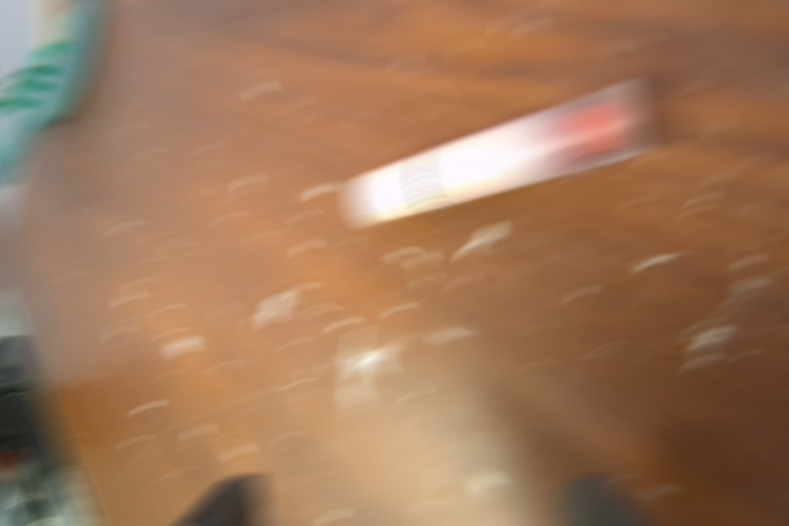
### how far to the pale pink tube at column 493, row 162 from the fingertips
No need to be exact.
~4 inches.

